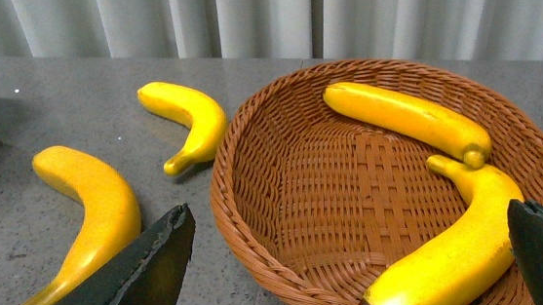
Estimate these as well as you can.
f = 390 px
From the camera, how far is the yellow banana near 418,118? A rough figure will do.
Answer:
Estimated at 15 inches.
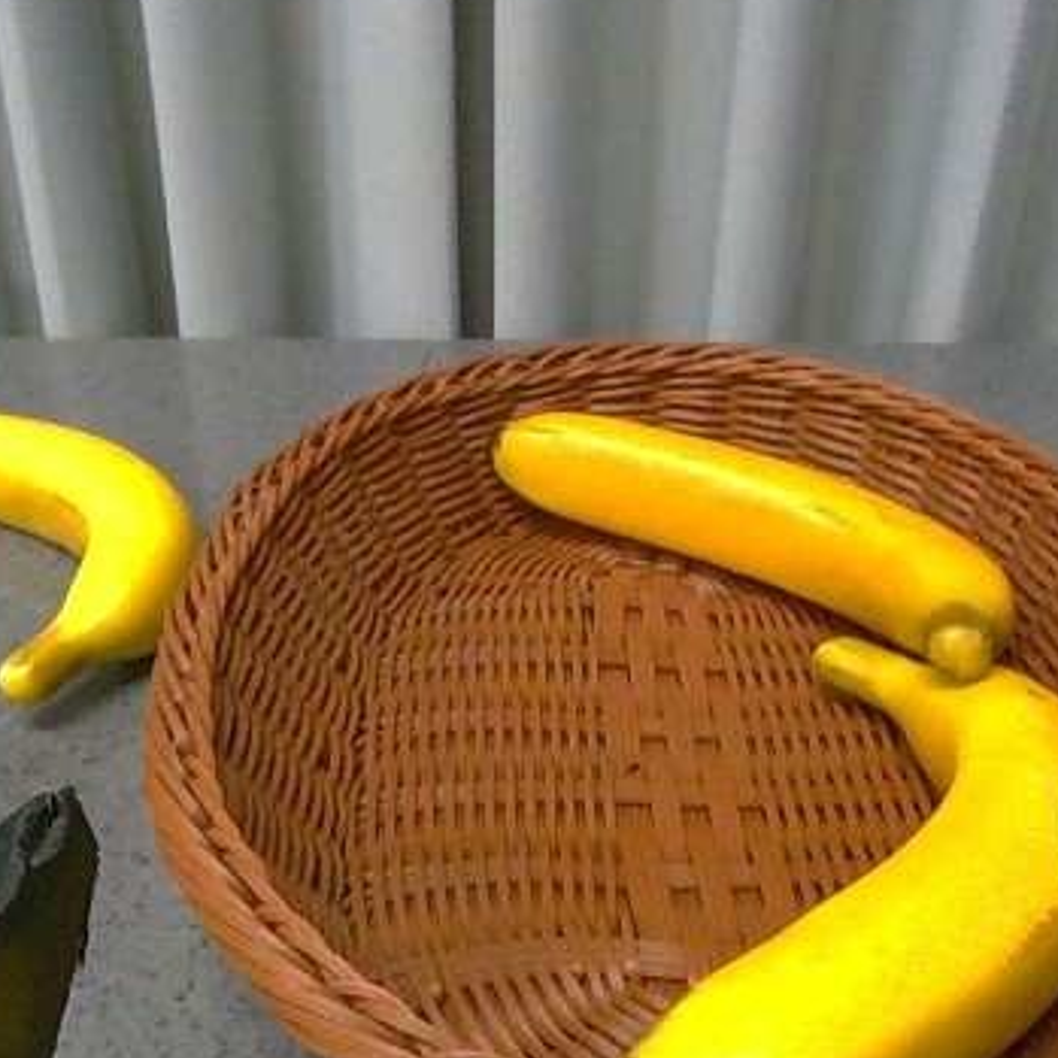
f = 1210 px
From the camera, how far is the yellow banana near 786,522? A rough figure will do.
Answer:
Estimated at 15 inches.
